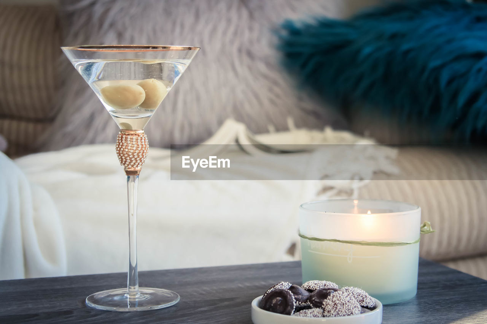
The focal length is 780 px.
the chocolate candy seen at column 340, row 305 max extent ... 3 cm
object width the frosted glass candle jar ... 11 cm
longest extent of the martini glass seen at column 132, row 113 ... 23 cm
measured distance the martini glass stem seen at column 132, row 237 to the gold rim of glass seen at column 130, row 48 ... 17 cm
